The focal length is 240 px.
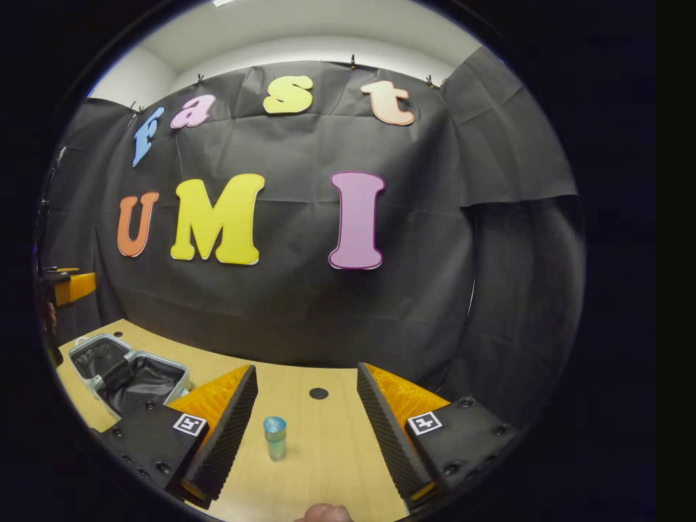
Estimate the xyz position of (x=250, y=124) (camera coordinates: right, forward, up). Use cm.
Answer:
(-30.7, 66.0, 56.1)

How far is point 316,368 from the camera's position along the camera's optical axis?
2.375 ft

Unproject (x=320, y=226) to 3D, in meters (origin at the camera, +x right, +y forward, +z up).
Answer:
(-0.077, 0.697, 0.117)

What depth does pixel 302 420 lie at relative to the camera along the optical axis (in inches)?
17.56

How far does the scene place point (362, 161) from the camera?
70.7 centimetres

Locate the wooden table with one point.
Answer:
(322, 464)

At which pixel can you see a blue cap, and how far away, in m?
[275, 437], 0.260 m

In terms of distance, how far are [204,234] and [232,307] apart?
11.54 inches

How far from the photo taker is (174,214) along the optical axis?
0.651 m

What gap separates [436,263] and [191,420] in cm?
80.2

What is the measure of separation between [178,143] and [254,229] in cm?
52.8

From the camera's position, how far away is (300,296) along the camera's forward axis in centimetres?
71.1

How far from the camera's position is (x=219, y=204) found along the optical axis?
0.669 metres

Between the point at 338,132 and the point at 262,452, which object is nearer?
the point at 262,452

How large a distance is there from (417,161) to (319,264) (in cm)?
52.1

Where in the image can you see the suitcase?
(128, 373)

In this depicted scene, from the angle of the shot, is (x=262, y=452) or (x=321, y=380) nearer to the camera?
(x=262, y=452)

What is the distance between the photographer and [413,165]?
0.727 meters

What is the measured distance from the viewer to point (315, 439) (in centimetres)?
37.9
